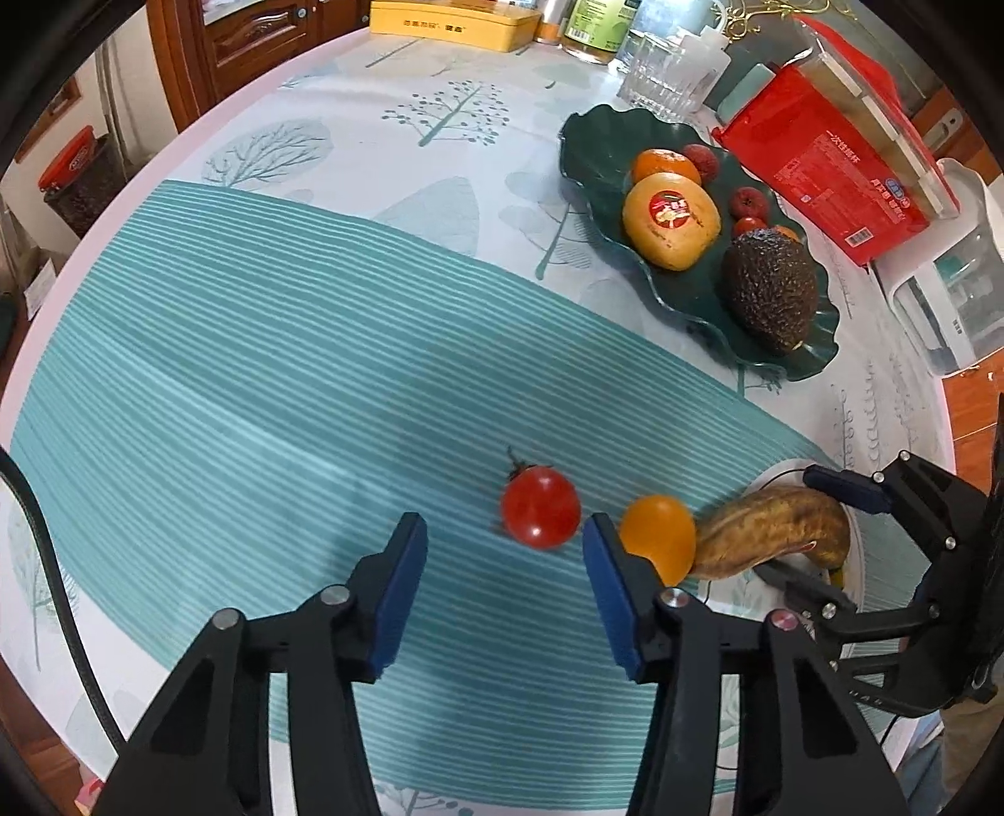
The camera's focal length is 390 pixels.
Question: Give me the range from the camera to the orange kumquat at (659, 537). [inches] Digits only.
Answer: 4.9

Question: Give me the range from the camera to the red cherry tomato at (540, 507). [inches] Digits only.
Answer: 4.8

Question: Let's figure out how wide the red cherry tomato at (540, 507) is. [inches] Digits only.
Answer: 1.1

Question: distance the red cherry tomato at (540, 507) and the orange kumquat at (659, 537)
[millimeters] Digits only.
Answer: 45

